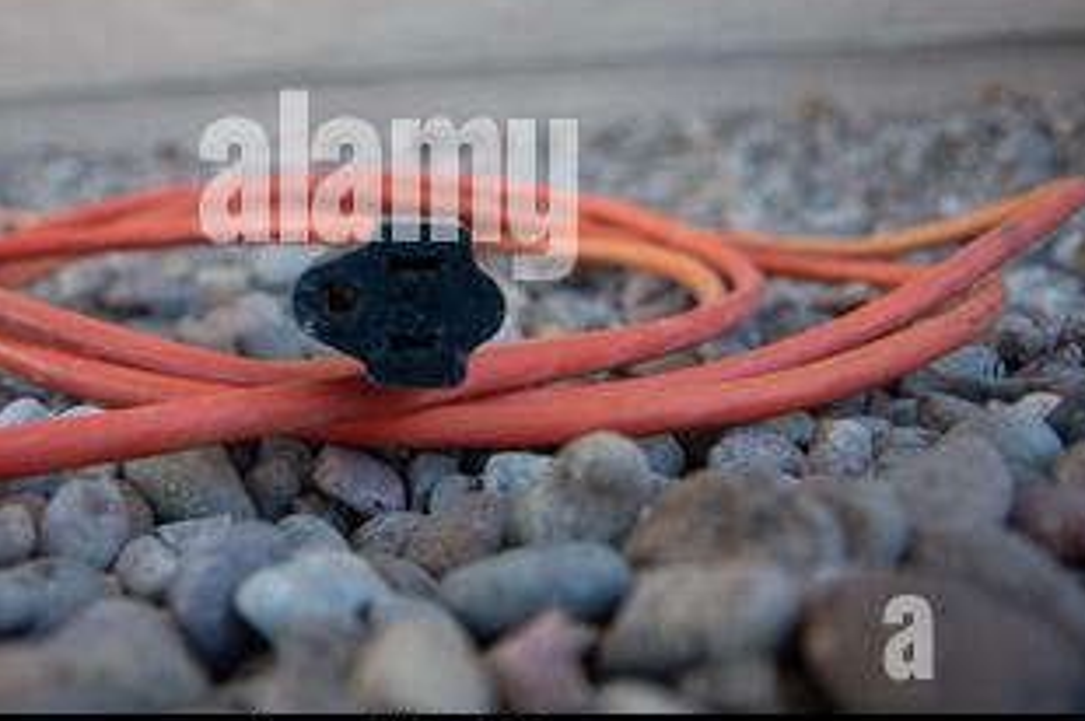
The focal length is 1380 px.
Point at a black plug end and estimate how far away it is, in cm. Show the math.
Position in the image: (404, 306)
Opposite edges: (292, 299), (502, 309)
Size in pixels = √((502 − 292)² + (309 − 299)²) = 210 px
Actual size ≈ 3.3 cm
Distance = focal length × actual size ÷ size in pixels = 1380 × 3.3 ÷ 210 = 21.7 cm
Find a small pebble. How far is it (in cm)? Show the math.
Position in the image: (537, 586)
Opposite edges: (446, 600), (628, 572)
Size in pixels = √((628 − 446)² + (600 − 572)²) = 184 px
Actual size ≈ 2.6 cm
Distance = focal length × actual size ÷ size in pixels = 1380 × 2.6 ÷ 184 = 19.5 cm
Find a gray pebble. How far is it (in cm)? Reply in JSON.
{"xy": [960, 652], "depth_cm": 16.5}
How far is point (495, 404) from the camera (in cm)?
25.7
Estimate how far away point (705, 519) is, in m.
0.197
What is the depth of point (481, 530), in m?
0.229
